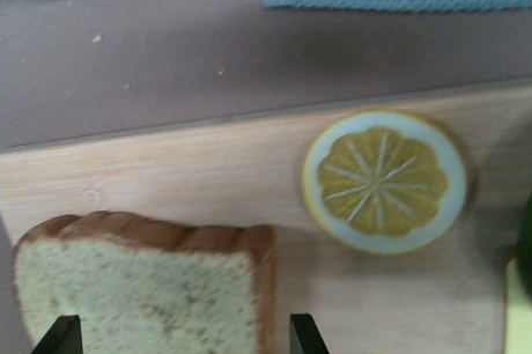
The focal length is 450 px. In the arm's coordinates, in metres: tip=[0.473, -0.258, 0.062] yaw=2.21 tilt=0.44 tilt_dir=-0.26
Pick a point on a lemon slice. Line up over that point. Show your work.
Lemon slice: pixel (384, 181)
Going straight down, the gripper lands at: (218, 274)
Offset right in the picture ~ 0.062 m
Offset up in the picture ~ 0.047 m
Picture right, in the arm's axes = (cos(yaw), sin(yaw)) = (cos(2.21), sin(2.21)) = (-0.597, 0.803)
Picture up, in the arm's axes = (-sin(yaw), cos(yaw)) = (-0.803, -0.597)
Move = offset right * picture right + offset up * picture up = 0.062 * (-0.597, 0.803) + 0.047 * (-0.803, -0.597) = (-0.075, 0.022) m
New position = tip + move = (0.473, -0.258) + (-0.075, 0.022) = (0.398, -0.236) m
Distance to move = sqrt((-0.075)**2 + 0.022**2) = 0.078 m
Lined up to begin with (within 0.02 m)? 0.078 >= 0.02, so no
